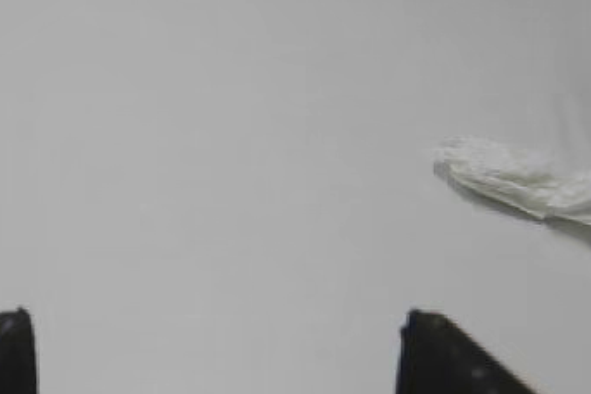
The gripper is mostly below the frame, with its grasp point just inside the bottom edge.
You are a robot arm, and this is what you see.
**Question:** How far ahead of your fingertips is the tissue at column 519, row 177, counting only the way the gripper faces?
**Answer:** approx. 31.9 centimeters

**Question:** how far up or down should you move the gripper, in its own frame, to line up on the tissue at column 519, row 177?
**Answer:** down 9.8 centimeters

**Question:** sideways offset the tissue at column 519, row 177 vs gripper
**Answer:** right 16.5 centimeters

